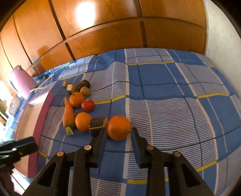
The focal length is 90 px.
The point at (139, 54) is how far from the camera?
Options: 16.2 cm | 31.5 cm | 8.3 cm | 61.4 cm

31.5 cm

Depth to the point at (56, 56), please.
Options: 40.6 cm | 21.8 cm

40.6 cm

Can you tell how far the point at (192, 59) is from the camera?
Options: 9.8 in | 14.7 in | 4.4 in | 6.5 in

9.8 in

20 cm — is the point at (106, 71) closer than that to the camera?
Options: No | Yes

No

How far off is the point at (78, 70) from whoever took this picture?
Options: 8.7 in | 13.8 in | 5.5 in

13.8 in

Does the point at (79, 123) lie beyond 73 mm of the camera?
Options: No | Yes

Yes

